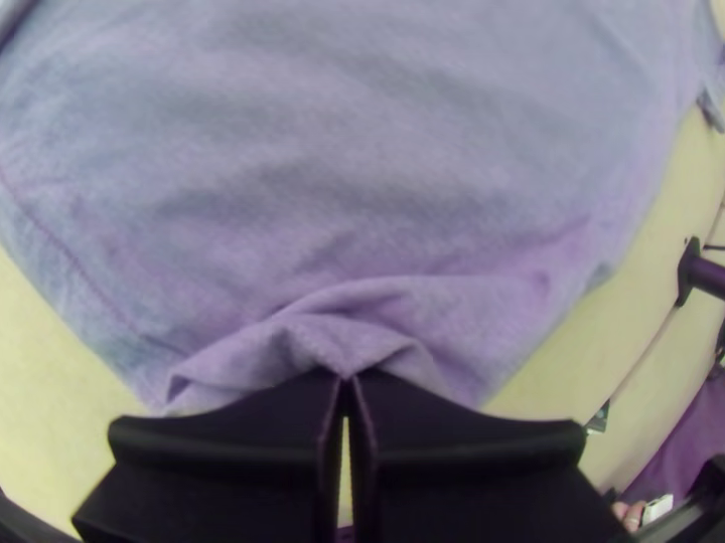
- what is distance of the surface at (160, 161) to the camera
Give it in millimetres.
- The depth is 96 mm.
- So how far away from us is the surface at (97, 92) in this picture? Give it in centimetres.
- About 8.2 cm.
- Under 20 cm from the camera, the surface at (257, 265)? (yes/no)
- Yes
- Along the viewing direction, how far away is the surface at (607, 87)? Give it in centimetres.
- Looks like 13.3 cm.
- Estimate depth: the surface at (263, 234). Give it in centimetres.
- Roughly 11.2 cm.
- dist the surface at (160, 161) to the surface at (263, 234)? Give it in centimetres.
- ~4.4 cm
